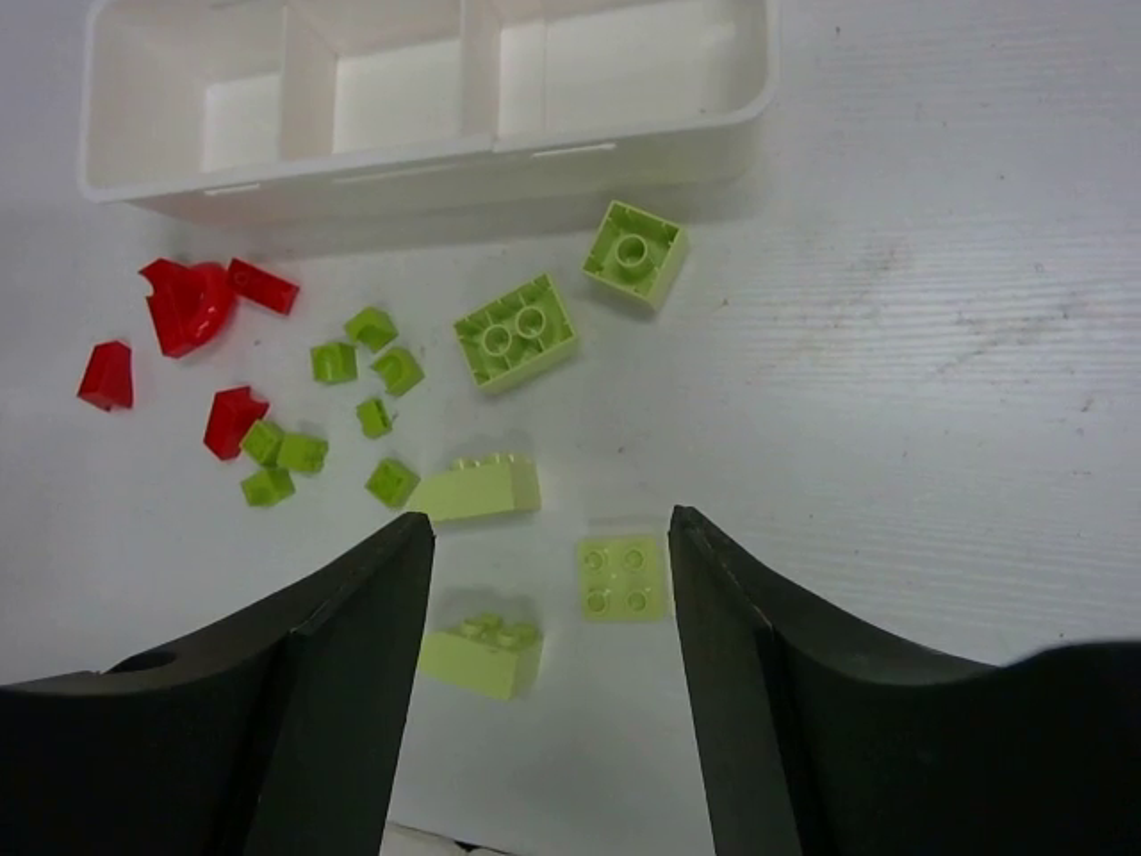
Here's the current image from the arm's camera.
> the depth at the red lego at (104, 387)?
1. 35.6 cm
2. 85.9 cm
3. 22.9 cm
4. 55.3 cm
1
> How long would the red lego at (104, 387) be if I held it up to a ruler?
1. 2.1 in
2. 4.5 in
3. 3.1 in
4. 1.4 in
4
